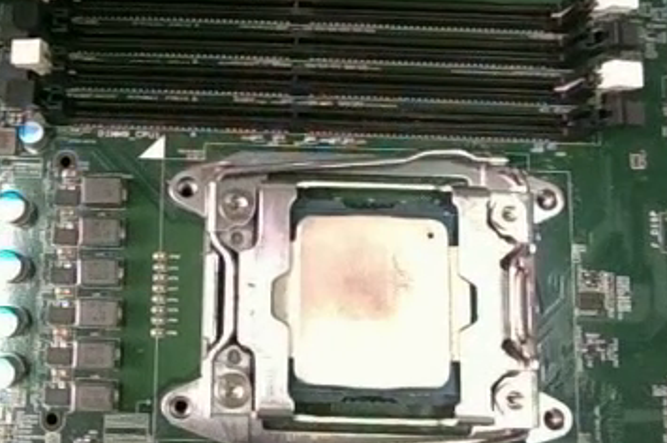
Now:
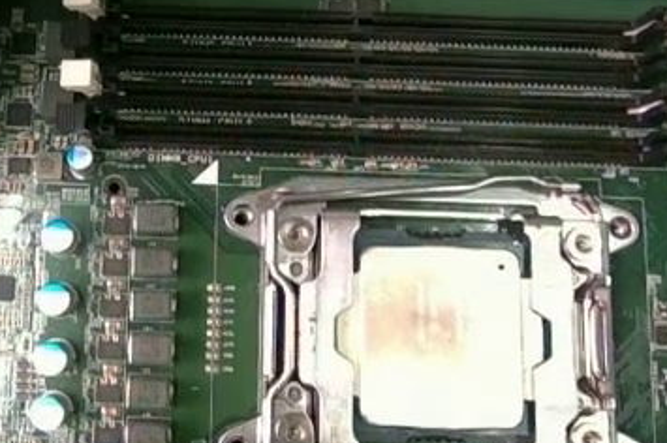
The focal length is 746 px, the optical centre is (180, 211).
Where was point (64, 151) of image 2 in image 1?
[18, 126]
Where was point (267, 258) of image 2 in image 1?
[209, 227]
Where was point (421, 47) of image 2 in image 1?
[359, 29]
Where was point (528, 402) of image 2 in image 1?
[455, 363]
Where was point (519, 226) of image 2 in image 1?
[448, 197]
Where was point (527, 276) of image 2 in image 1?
[455, 245]
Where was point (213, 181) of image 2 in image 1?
[159, 155]
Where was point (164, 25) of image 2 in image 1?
[114, 7]
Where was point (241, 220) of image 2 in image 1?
[186, 192]
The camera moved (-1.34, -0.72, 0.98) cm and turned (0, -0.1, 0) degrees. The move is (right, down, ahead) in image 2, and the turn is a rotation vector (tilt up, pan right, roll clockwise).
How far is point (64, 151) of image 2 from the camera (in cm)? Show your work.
Match in image 1: (18, 126)
Lens distortion: small
Corrected for the turn = (18, 126) rotated by (0, 0.1, 0) degrees = (19, 126)
Disparity in x = 19 - 64 = -45 px
Pixels from centre = 19 - 180 = -161 px
Depth = (focal length · move right - pixels from centre · move ahead) / disparity = (746 · (-1.34) - (-161) · 0.98) / (-45) = (-999.64 - (-157.78)) / (-45) = -841.86 / (-45) = 18.7 cm
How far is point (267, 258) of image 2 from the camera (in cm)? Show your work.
Match in image 1: (209, 227)
Lens distortion: small
Corrected for the turn = (209, 227) rotated by (0, 0.1, 0) degrees = (210, 227)
Disparity in x = 210 - 267 = -57 px
Pixels from centre = 210 - 180 = 30 px
Depth = (focal length · move right - pixels from centre · move ahead) / disparity = (746 · (-1.34) - 30 · 0.98) / (-57) = (-999.64 - 29.4) / (-57) = -1029.04 / (-57) = 18.1 cm
